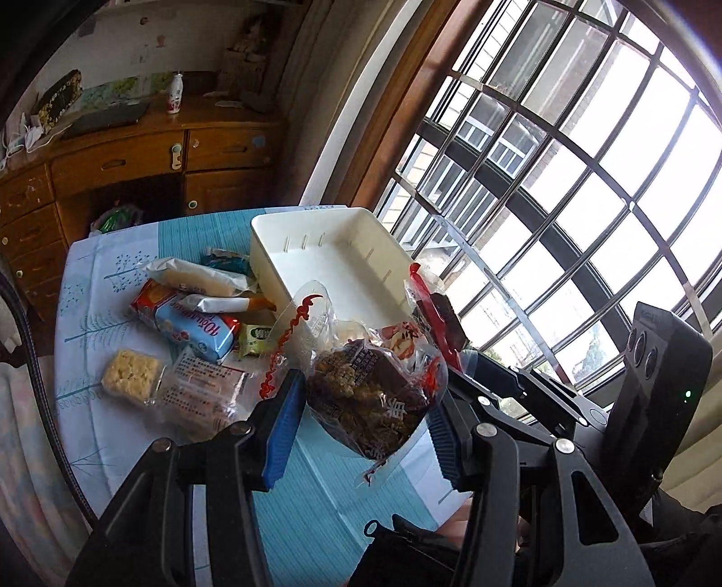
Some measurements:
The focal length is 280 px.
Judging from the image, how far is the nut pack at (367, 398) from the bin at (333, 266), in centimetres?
Approximately 44.6 centimetres.
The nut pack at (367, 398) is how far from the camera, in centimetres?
Roughly 10.1 centimetres from the viewpoint.
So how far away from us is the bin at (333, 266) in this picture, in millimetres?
It's roughly 530 millimetres from the lens.
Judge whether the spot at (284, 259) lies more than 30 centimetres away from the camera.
yes
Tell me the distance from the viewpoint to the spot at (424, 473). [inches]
Roughly 13.7 inches.
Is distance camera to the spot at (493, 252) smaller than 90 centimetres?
yes
